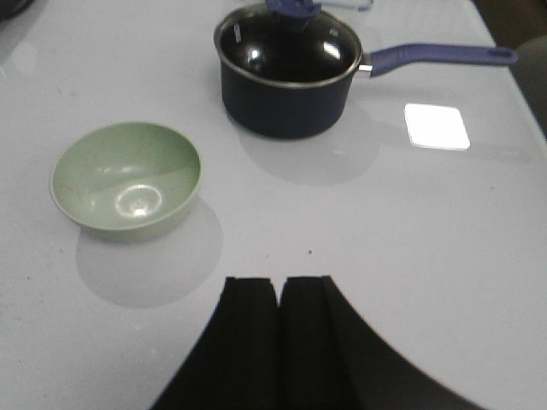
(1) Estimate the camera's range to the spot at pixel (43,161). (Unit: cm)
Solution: 46.2 cm.
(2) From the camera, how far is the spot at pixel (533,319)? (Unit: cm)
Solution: 39.2 cm.
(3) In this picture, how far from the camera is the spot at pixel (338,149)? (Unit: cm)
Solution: 51.0 cm.
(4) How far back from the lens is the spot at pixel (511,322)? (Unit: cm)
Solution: 38.8 cm.
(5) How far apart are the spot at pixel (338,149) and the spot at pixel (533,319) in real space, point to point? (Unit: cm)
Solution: 26.3 cm.
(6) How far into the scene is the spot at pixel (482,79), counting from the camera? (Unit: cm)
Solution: 62.2 cm.
